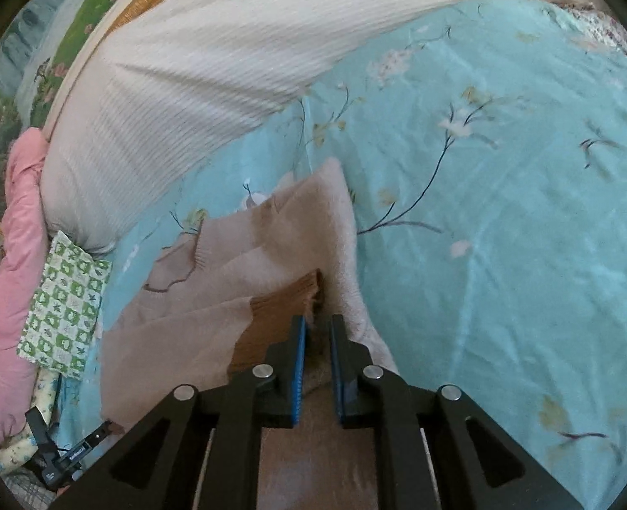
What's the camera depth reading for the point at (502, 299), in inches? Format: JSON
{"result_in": 3.8}
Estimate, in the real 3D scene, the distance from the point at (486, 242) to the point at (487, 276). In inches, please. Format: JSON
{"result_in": 0.8}
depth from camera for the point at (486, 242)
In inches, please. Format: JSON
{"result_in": 4.6}
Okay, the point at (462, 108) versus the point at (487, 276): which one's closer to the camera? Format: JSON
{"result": "point at (487, 276)"}
